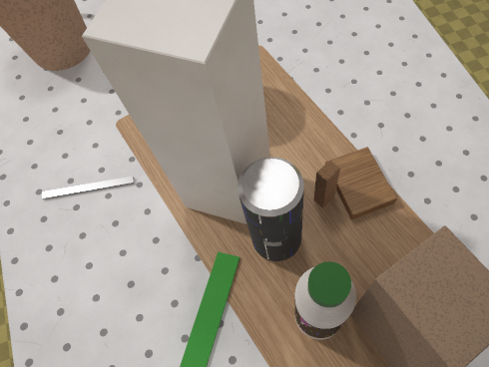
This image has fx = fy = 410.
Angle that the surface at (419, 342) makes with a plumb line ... 0°
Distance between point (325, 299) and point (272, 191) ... 3.6 inches
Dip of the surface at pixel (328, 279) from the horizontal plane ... 0°
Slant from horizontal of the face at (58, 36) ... 85°
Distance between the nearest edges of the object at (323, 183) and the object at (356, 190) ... 0.2 inches
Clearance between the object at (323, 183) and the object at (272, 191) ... 1.3 inches
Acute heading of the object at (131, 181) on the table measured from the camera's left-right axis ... 8°
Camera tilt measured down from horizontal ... 63°
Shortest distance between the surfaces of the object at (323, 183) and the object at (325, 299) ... 3.6 inches
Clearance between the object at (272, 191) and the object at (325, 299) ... 1.6 inches
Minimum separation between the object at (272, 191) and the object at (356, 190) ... 2.2 inches
